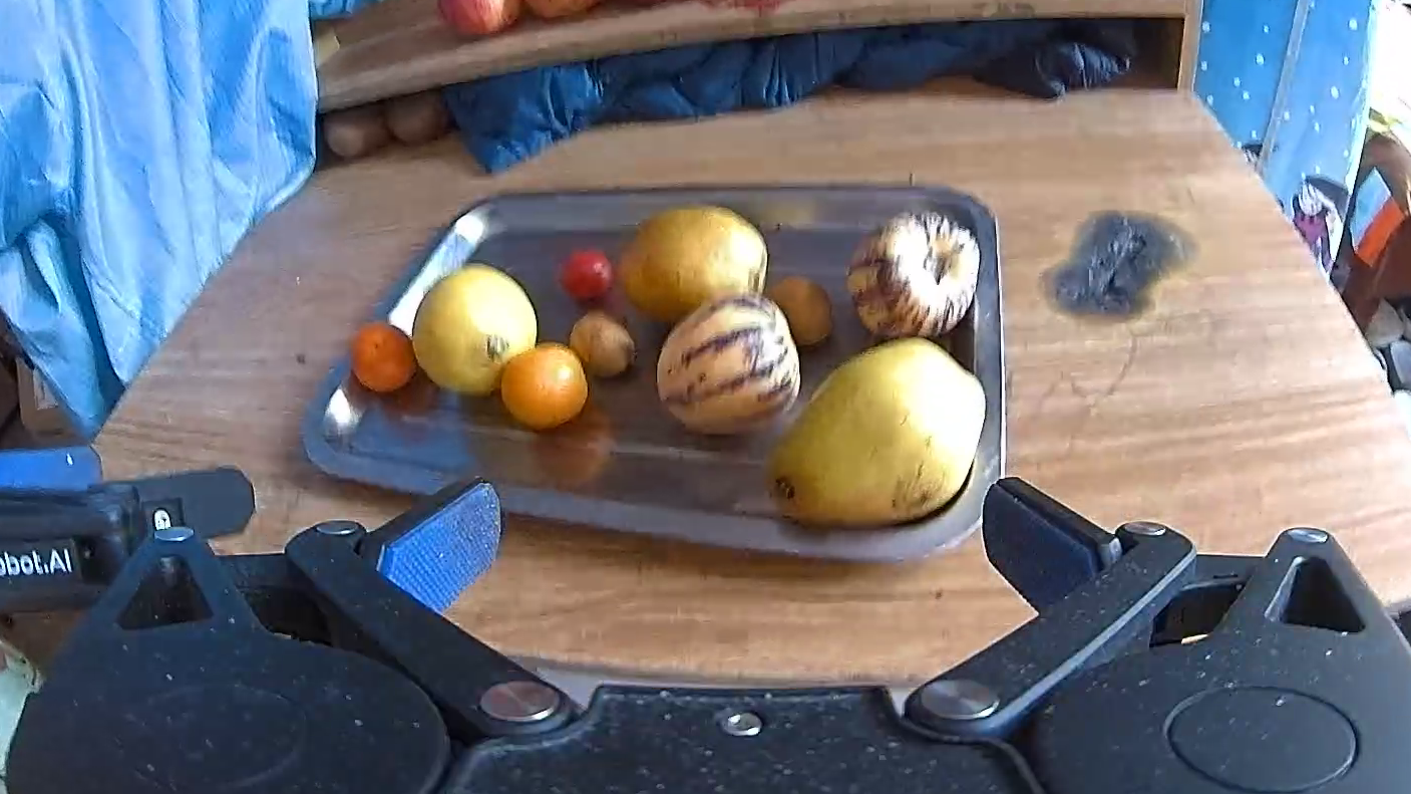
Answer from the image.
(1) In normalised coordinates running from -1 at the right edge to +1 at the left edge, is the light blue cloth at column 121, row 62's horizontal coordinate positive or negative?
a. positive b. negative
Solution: a
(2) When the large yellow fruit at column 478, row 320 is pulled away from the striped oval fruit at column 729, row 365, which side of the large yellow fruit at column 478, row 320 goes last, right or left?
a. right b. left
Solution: a
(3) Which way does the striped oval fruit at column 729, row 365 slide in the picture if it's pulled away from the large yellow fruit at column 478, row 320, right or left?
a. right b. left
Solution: a
